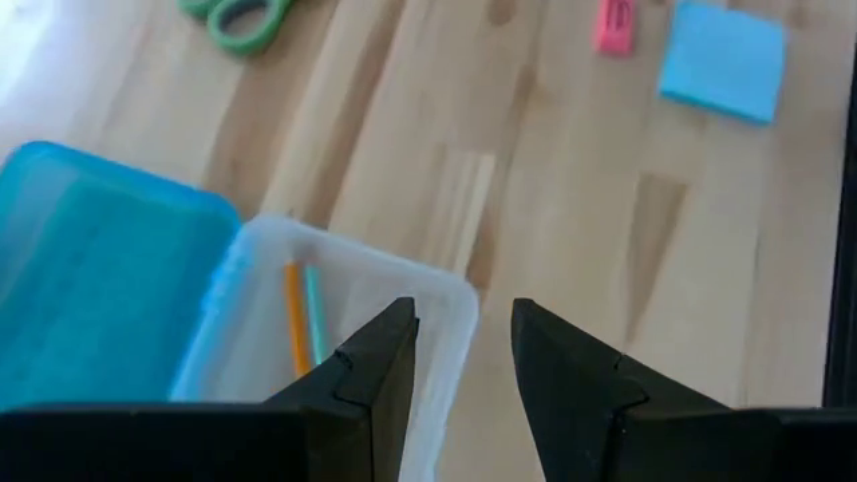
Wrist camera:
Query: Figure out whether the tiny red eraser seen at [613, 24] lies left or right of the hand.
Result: right
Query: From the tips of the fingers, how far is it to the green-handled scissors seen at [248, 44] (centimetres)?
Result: 27.1 centimetres
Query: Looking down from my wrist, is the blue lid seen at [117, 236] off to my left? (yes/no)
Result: yes
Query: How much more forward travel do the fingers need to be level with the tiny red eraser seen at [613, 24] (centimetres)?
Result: 24.5 centimetres
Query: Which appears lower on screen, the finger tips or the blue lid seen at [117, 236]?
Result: the finger tips
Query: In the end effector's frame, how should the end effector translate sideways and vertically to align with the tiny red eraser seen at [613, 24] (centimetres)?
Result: right 11.9 centimetres / up 9.8 centimetres
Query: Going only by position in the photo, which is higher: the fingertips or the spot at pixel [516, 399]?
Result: the fingertips
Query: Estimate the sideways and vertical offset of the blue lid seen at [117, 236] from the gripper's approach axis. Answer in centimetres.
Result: left 20.6 centimetres / down 3.1 centimetres
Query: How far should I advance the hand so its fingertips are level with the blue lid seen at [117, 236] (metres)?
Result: 0.156 metres
